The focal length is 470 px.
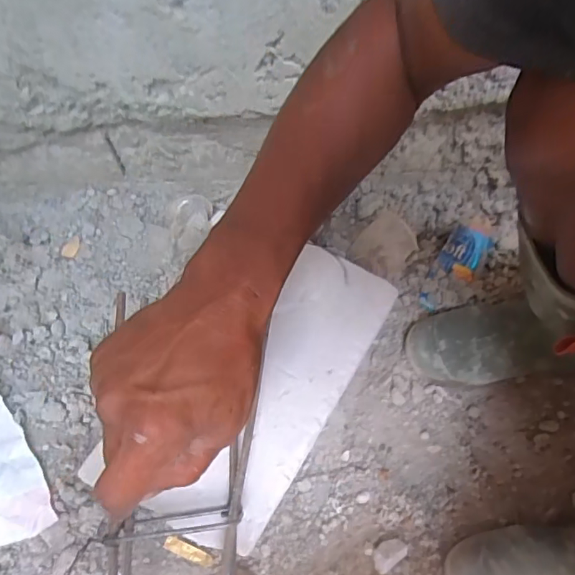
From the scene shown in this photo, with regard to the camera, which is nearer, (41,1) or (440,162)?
(41,1)

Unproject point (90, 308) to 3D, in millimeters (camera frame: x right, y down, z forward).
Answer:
(-267, 32, 658)

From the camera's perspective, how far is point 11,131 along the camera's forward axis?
58.9 cm

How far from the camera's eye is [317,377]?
21.21 inches

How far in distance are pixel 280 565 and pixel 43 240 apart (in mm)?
546

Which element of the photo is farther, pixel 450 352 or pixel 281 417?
pixel 450 352

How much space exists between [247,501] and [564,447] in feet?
1.263

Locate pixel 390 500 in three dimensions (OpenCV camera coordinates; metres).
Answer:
(0.122, 0.251, 0.527)

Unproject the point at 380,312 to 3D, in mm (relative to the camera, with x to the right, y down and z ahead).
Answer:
(115, 33, 575)

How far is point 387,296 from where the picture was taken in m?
0.585

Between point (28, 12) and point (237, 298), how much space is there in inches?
15.27

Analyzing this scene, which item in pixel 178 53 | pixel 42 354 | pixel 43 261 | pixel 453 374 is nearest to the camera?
pixel 178 53

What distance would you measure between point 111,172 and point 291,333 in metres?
0.353

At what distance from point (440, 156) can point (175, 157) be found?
0.357 m

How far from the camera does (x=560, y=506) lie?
51.4 cm

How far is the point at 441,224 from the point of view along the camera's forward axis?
0.715 meters

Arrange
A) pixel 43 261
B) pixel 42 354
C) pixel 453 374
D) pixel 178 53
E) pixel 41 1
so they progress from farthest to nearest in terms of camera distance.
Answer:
1. pixel 43 261
2. pixel 42 354
3. pixel 453 374
4. pixel 178 53
5. pixel 41 1

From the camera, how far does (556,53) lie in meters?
0.229

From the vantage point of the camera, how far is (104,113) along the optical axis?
0.579 m

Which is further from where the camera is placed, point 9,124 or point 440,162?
point 440,162

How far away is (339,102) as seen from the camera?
1.031 ft

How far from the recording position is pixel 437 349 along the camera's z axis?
1.869 feet

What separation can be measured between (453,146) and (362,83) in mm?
366
